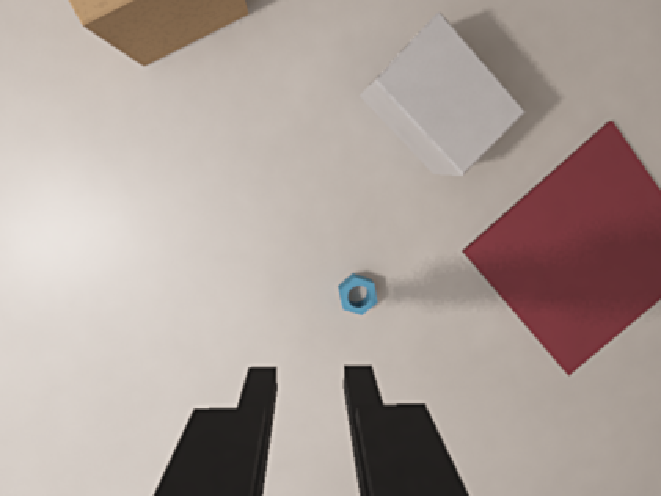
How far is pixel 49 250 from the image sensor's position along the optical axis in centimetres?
23.2

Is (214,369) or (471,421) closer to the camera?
(214,369)

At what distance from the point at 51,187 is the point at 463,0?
0.752 ft

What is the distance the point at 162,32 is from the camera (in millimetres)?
191

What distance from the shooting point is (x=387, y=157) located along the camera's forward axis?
238 mm

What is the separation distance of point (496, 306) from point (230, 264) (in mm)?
155

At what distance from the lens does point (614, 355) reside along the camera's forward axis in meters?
0.272

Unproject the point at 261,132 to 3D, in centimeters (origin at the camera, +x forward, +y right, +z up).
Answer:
(23.1, -3.5, 5.9)

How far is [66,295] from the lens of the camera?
23.7 cm

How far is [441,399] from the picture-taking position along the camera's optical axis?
0.877 feet

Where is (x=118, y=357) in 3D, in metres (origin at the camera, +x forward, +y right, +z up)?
(0.245, -0.118, -0.061)

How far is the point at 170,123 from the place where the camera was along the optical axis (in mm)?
226

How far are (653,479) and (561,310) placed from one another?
14.5 centimetres

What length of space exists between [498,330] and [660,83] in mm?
159

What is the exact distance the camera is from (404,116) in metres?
0.197

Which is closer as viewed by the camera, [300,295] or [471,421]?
[300,295]
